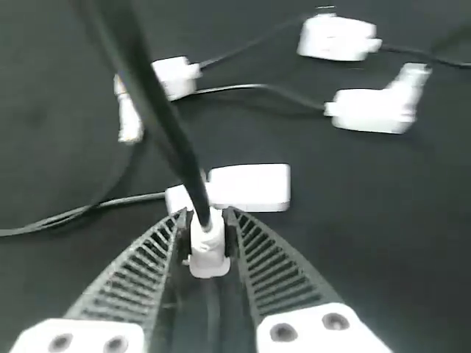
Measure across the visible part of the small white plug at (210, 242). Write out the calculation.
Physical size ≈ 1.2 cm
Opposite edges: (191, 245), (224, 240)
Size in the image = √((224 - 191)² + (245 - 240)²) = 33 px
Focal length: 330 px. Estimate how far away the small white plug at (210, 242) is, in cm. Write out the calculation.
Depth = focal length · physical size / size in the image = 330 · 1.2 / 33 = 12.0 cm
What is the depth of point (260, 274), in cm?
9.4
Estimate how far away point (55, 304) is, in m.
0.211
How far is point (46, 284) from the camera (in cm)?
21.7
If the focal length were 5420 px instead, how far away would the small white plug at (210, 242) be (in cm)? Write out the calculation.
Depth = focal length · physical size / size in the image = 5420 · 1.2 / 33 = 197.1 cm
